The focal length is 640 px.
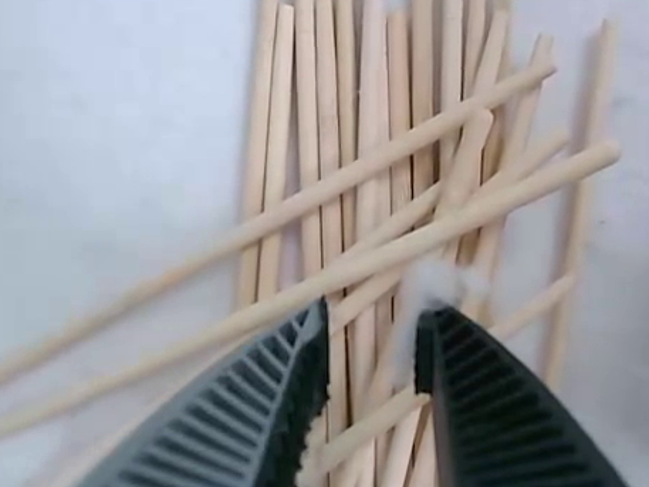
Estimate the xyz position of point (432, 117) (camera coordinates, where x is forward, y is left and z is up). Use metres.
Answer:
(0.167, -0.029, 0.034)

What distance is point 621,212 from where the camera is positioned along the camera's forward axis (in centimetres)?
17.0

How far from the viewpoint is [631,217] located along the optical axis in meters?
0.17

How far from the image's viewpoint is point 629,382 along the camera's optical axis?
0.568 ft

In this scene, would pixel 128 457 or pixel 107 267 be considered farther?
pixel 107 267

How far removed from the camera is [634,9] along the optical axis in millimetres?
165

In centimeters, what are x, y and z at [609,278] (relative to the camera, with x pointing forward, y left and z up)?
(17.2, -7.8, -1.0)

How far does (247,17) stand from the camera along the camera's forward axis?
17.7 cm

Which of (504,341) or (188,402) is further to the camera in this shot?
(504,341)

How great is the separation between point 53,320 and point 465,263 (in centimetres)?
11.7

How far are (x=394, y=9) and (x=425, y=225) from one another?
0.06 metres

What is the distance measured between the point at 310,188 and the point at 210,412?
3.20 inches

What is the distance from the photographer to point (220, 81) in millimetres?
179

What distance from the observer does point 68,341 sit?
0.618 ft

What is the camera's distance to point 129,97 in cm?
18.2

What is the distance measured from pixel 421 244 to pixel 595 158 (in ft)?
0.16

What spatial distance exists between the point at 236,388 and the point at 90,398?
0.319 feet

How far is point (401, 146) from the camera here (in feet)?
0.55

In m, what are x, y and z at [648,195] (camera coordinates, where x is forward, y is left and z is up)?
(0.169, -0.088, 0.013)

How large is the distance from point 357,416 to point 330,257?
0.140 feet
